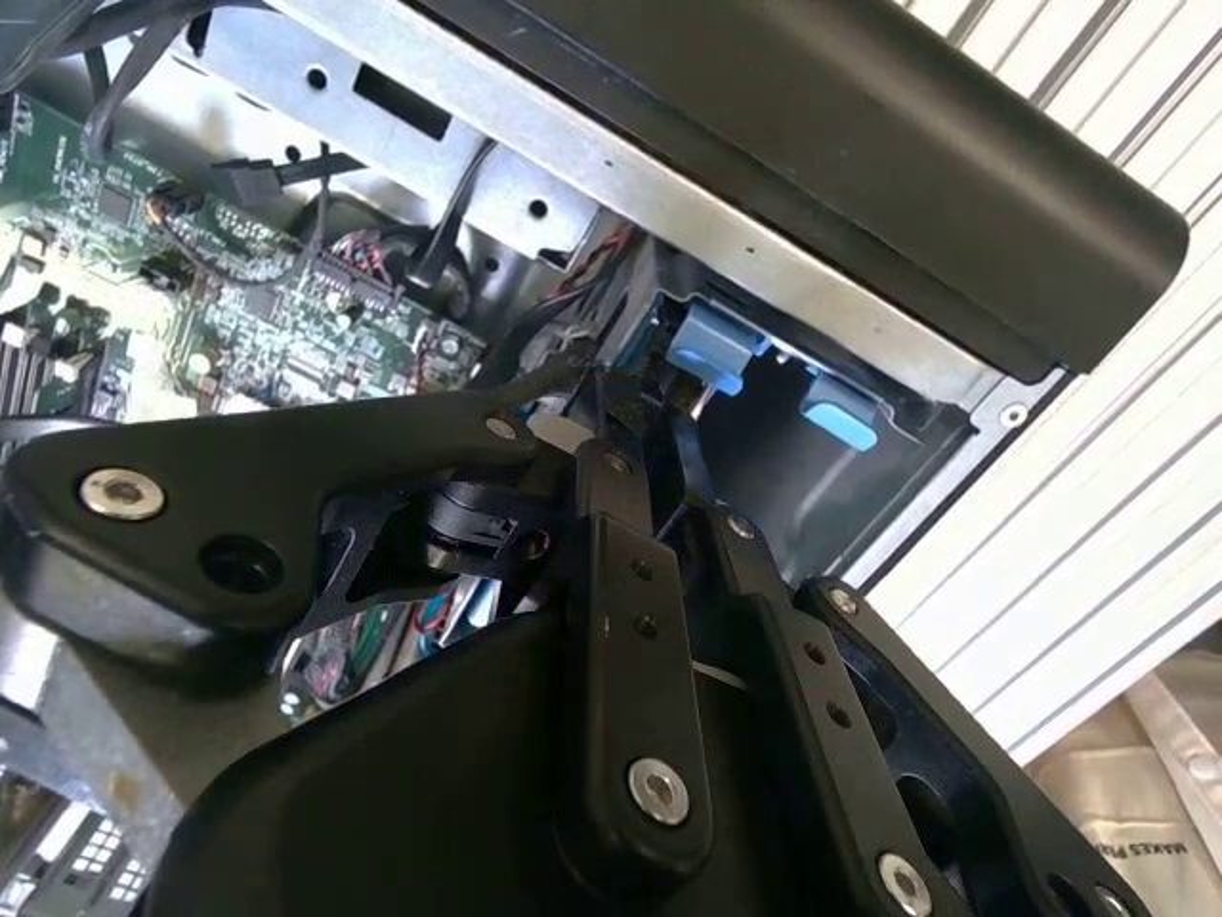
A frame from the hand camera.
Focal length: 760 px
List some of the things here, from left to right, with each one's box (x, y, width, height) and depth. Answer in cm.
green circuit board: [0, 96, 483, 317], 29.8 cm
blue plastic latch: [668, 306, 101, 89], 14.8 cm
blue plastic latch: [802, 367, 76, 86], 15.3 cm

